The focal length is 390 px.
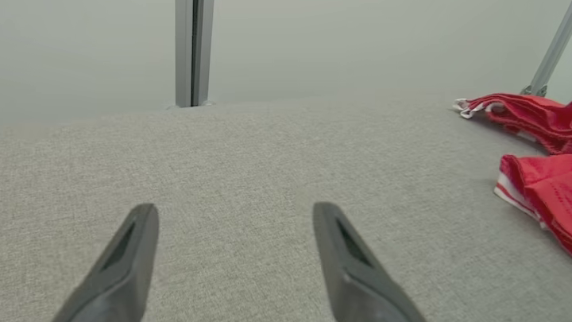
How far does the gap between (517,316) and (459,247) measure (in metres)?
0.050

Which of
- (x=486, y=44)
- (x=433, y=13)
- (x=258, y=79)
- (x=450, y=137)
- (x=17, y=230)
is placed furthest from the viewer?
(x=486, y=44)

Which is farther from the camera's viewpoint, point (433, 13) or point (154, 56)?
point (433, 13)

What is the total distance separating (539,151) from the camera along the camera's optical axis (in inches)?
16.79

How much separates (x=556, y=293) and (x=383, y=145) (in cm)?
17.1

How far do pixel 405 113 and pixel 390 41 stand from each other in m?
0.437

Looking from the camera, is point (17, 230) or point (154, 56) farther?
point (154, 56)

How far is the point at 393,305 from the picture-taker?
2.88 inches

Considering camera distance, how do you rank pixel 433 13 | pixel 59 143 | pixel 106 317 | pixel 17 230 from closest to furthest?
1. pixel 106 317
2. pixel 17 230
3. pixel 59 143
4. pixel 433 13

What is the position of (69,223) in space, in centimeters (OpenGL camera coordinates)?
(-13.1, -3.8, -22.4)

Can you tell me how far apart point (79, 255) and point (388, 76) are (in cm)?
81.5

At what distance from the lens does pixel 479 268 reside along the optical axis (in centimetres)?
25.2

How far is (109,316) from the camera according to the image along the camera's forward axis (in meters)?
0.070

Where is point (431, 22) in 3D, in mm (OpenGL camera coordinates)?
(311, 298, -880)

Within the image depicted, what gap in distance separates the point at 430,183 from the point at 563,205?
8.6 cm

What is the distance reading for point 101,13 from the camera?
0.543 m

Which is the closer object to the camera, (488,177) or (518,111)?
(488,177)

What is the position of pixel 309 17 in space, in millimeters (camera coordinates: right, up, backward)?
(41, 264, -729)

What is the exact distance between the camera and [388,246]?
0.253m

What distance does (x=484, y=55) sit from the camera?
40.18 inches

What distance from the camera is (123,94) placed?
2.043ft

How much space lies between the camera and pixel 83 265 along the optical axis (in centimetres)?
20.1

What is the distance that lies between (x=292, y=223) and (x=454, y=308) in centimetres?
10.1
